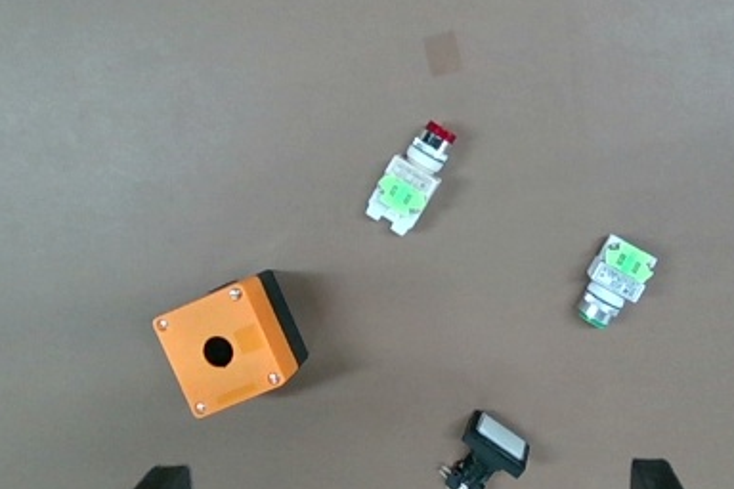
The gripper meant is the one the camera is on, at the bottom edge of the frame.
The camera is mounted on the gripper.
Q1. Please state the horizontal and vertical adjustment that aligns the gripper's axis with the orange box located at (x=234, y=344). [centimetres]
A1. left 14.6 centimetres, down 6.7 centimetres

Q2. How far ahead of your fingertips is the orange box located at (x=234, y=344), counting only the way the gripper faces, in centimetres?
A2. 33.6 centimetres

